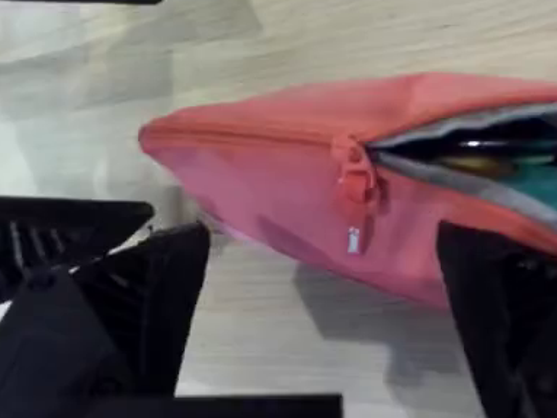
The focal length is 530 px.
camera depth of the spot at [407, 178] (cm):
18.7
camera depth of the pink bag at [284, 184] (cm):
21.9
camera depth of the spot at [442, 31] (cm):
26.4
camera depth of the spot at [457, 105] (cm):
17.3
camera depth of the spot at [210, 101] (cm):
33.3
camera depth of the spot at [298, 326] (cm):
30.0
